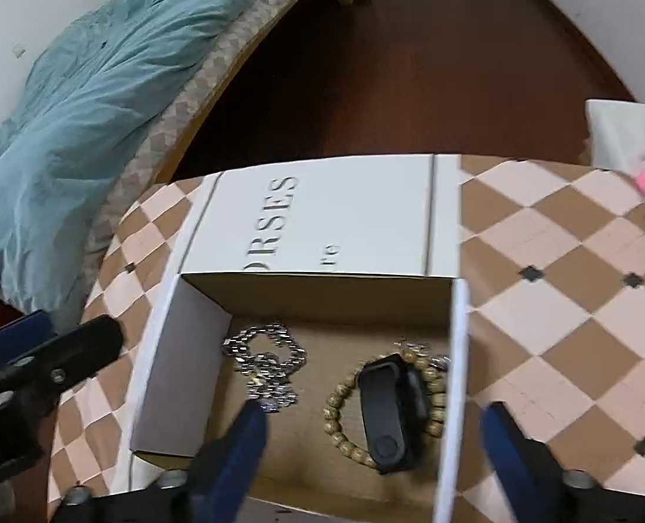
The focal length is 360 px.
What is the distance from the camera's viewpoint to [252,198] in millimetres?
350

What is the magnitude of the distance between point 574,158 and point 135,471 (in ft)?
3.69

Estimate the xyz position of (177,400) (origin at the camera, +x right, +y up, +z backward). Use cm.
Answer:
(-10.1, -8.9, -21.8)

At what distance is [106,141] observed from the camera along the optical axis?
0.45 m

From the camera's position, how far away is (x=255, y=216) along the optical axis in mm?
335

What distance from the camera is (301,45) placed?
1570mm

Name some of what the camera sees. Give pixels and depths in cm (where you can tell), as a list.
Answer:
- tablecloth (552, 289): 21.3 cm
- black wristband (391, 411): 16.1 cm
- silver chain (264, 368)
- wooden bead bracelet (341, 423)
- cardboard box (312, 491)

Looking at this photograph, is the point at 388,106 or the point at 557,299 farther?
the point at 388,106

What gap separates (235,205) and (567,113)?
3.569 feet

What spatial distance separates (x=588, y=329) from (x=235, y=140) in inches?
49.78

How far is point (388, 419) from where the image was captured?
15.8cm

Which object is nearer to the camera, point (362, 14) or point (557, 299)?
point (557, 299)

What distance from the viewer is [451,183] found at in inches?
11.22

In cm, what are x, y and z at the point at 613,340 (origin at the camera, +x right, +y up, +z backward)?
(19.3, -4.6, -17.9)

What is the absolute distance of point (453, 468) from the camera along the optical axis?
12.3 cm

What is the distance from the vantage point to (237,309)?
10.41 inches

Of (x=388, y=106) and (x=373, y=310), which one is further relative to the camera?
(x=388, y=106)

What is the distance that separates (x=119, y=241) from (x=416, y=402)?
1.288 feet
